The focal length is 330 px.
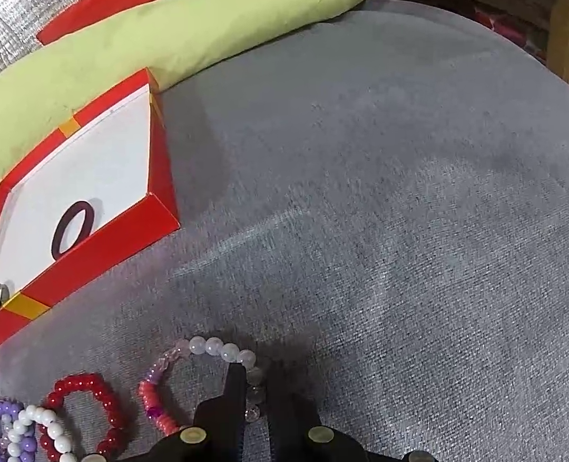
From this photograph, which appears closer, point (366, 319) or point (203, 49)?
point (366, 319)

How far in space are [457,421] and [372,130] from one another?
170mm

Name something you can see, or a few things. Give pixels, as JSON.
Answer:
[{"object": "pink-and-clear bead bracelet", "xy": [194, 365]}]

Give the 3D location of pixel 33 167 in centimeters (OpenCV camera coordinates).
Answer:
(-33.2, -10.5, 33.9)

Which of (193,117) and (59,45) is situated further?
(59,45)

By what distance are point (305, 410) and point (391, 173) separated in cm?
13.1

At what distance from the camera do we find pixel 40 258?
0.704 feet

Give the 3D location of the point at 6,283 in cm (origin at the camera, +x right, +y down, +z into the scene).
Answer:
(-26.0, 3.7, 21.9)

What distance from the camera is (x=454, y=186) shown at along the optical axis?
0.154 meters

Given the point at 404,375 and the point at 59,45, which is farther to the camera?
the point at 59,45

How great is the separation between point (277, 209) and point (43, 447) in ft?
0.622

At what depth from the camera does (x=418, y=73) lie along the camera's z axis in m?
0.235

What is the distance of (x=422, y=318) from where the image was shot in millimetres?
119

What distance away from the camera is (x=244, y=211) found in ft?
0.588

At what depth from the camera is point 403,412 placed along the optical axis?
10.0 centimetres

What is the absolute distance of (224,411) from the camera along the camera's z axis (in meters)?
0.082

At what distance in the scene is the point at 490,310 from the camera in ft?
0.375

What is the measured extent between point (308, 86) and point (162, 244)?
17.7cm
